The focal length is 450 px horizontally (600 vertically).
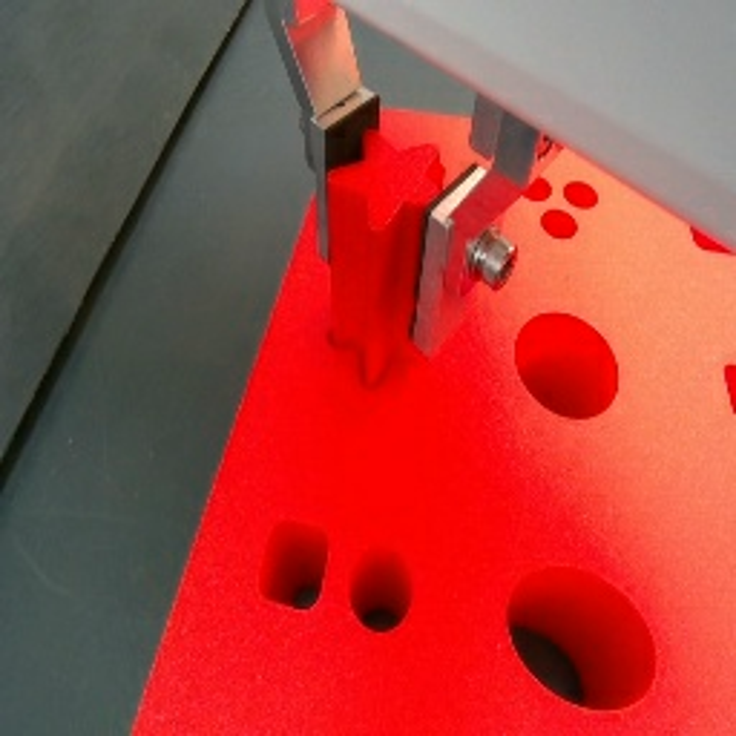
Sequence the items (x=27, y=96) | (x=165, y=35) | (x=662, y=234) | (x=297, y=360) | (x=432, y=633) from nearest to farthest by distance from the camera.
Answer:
(x=432, y=633) < (x=297, y=360) < (x=662, y=234) < (x=27, y=96) < (x=165, y=35)

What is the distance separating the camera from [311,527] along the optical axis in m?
0.131

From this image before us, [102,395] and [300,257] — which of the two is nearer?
[300,257]

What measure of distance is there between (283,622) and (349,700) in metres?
0.022

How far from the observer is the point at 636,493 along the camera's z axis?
133 millimetres

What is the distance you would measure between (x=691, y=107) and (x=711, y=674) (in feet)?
0.350

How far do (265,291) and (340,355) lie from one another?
9.9 centimetres

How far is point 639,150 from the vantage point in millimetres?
66

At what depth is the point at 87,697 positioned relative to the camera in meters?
0.158

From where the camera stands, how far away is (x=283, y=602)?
14.1 cm

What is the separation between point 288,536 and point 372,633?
0.108 feet

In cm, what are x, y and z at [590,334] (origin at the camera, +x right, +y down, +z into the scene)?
(8.5, -1.0, 16.4)

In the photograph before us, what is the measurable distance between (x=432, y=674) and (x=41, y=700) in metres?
0.142

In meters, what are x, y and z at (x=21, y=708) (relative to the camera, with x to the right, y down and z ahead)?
(-0.118, 0.089, 0.157)

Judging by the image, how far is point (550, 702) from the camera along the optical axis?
108 mm

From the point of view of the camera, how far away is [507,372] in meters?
0.155

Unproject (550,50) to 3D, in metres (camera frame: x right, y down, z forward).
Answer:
(0.030, -0.038, 0.070)

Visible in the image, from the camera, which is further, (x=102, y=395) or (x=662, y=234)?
(x=102, y=395)

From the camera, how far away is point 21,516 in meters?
0.190

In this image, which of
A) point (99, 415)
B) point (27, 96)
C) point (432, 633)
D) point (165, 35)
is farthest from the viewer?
point (165, 35)

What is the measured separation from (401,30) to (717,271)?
16.0 centimetres

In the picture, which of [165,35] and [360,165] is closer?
[360,165]

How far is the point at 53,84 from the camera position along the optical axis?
0.251 m
